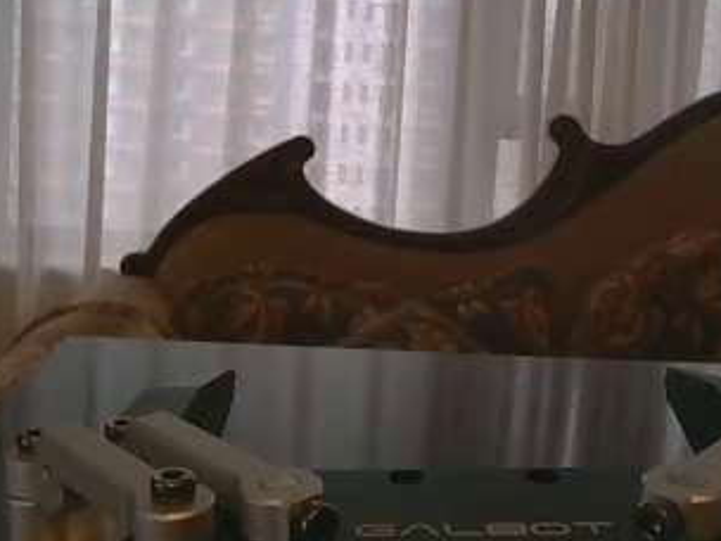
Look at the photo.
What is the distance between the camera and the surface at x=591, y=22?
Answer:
about 2.48 m
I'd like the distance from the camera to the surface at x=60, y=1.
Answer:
about 2.39 m
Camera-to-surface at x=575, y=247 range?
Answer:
about 1.92 m
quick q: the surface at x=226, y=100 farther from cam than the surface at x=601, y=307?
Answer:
yes
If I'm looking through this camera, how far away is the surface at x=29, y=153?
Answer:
about 2.46 m
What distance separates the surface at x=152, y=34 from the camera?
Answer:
about 2.42 m
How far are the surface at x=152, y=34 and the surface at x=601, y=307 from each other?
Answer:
about 1.38 m
